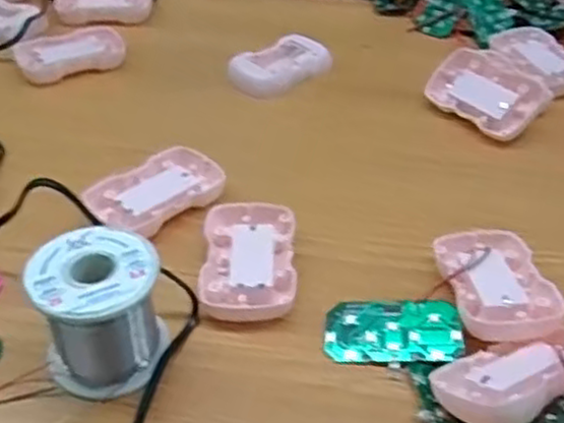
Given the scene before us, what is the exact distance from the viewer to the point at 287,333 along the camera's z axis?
39.9 cm

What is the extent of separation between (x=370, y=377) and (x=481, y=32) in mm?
406

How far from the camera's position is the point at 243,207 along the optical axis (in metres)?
0.463

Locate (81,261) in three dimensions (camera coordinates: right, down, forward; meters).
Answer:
(-0.098, 0.025, 0.354)

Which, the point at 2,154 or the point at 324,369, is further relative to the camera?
the point at 2,154

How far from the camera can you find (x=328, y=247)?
1.454 ft

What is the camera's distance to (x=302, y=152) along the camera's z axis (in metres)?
0.540

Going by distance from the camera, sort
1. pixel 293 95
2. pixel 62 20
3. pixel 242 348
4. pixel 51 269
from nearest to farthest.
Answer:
pixel 51 269, pixel 242 348, pixel 293 95, pixel 62 20

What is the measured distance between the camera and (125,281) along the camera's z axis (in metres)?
0.346

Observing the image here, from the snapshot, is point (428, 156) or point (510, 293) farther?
point (428, 156)

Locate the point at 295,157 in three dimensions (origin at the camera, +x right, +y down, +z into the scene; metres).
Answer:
(0.010, -0.041, 0.536)

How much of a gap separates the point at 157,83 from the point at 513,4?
34.5 centimetres

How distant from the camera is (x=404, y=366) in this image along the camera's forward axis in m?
0.378

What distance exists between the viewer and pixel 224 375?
370mm

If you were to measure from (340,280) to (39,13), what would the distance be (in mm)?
419

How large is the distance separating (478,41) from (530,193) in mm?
207

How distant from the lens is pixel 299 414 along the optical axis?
357 millimetres

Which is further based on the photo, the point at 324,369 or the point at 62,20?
the point at 62,20

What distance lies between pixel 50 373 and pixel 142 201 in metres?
0.131

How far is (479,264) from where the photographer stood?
1.357ft

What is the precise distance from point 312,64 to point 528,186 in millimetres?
211

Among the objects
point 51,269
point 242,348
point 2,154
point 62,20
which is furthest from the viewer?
point 62,20

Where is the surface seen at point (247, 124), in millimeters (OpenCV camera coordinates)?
(-27, -67, 553)
